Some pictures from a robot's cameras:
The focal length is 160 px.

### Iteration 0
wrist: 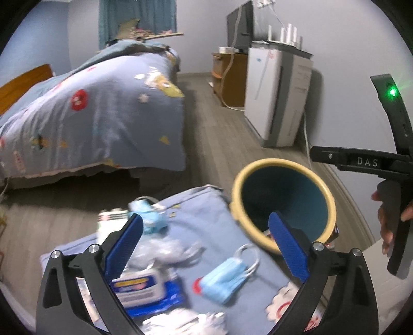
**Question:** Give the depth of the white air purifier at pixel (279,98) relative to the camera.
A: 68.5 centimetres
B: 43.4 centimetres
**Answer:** A


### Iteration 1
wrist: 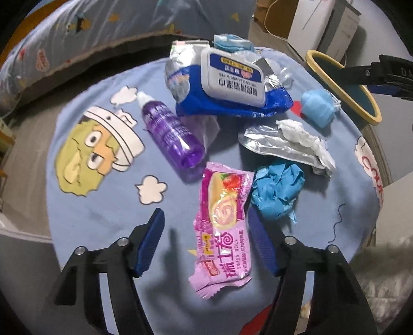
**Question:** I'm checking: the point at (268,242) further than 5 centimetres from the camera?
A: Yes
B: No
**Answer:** A


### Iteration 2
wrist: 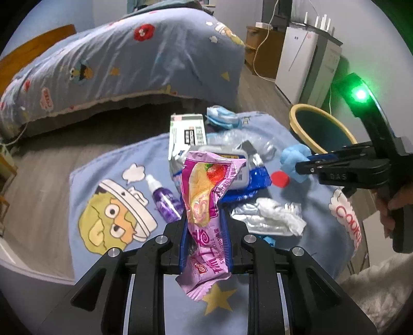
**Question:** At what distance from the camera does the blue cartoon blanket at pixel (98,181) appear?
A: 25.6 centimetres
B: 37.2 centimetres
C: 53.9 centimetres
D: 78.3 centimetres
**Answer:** A

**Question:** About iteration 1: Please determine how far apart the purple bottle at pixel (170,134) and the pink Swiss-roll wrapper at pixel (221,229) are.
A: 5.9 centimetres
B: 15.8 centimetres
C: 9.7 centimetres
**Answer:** C

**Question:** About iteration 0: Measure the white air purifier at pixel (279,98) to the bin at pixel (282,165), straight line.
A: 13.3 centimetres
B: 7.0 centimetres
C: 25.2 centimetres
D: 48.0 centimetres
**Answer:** D

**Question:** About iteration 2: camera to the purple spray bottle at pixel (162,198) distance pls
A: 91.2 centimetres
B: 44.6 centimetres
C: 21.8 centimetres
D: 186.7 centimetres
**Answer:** C

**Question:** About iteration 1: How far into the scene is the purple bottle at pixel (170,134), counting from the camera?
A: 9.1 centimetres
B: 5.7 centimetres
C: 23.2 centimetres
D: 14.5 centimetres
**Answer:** D

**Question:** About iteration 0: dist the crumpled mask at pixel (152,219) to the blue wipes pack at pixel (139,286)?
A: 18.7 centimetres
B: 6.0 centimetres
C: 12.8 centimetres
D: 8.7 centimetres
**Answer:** C

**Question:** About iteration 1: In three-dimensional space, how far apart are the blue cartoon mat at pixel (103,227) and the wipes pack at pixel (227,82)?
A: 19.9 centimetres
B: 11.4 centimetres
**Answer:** A

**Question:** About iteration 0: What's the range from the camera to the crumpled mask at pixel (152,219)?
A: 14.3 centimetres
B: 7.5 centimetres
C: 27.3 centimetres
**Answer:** C

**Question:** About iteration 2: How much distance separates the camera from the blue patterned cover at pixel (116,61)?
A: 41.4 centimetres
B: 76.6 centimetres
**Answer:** A

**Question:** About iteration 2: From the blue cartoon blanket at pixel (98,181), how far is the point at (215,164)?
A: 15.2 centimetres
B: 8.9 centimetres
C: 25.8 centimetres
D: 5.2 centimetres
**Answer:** C

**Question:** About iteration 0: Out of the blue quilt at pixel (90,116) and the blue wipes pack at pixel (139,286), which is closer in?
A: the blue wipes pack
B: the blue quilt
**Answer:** A

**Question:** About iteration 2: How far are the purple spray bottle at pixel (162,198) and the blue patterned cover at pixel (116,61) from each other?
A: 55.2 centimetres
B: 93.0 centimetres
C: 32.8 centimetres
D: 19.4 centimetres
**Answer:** A

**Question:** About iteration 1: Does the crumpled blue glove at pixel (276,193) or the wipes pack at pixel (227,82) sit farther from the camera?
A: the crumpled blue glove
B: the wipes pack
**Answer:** B

